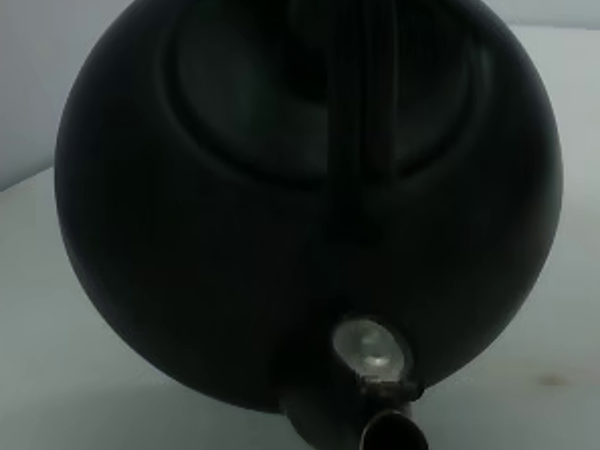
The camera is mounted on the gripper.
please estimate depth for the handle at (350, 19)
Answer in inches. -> 9.3
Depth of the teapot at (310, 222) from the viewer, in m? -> 0.255
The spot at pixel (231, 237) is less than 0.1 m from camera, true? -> No
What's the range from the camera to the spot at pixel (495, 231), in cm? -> 26.6
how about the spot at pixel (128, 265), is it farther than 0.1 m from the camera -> Yes
